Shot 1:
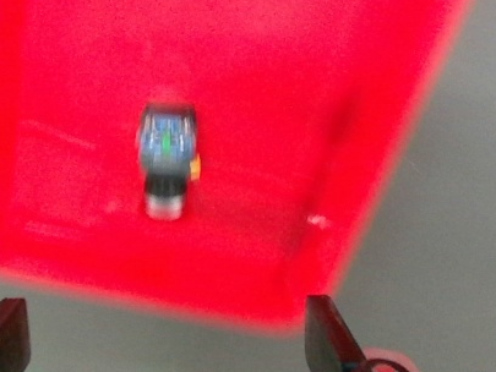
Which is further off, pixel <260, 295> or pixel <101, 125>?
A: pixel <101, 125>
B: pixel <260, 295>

B

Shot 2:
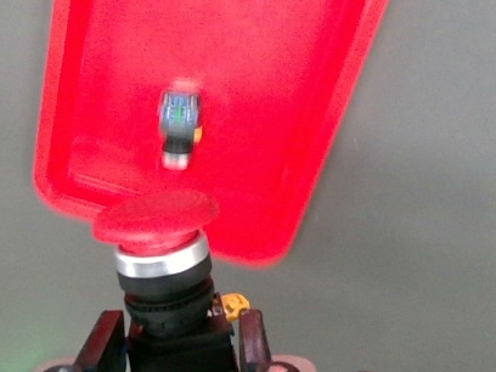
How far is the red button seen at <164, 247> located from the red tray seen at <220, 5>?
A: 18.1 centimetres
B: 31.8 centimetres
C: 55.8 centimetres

B

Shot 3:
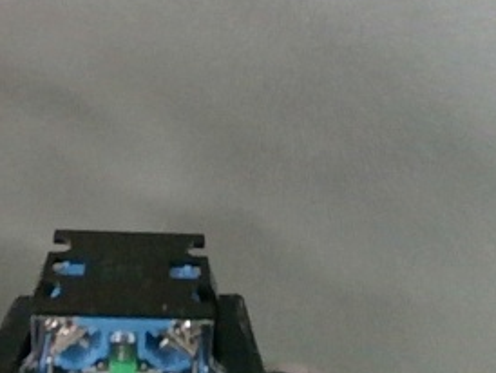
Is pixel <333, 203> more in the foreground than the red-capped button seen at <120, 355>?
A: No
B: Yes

A

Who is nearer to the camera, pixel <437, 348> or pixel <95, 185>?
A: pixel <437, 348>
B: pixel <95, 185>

B

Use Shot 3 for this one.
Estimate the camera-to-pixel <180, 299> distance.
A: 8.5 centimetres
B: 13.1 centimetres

B

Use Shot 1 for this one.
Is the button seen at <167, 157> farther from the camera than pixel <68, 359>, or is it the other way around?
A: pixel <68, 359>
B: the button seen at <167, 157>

A

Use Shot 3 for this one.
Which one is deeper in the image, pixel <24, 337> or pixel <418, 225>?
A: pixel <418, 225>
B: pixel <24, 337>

A

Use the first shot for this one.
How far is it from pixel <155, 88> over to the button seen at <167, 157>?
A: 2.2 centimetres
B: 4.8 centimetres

B

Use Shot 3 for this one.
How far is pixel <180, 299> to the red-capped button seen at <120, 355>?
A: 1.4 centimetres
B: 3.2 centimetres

A

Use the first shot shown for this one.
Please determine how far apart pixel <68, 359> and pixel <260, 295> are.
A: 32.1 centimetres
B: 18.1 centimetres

B

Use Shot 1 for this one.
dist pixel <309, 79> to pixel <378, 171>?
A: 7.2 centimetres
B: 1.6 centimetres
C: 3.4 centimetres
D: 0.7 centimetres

A

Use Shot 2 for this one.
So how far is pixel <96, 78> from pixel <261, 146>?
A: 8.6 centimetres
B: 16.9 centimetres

B

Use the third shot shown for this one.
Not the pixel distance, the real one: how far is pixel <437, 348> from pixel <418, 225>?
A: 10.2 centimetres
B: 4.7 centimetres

B

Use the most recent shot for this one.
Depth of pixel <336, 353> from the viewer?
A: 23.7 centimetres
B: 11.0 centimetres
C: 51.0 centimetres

A

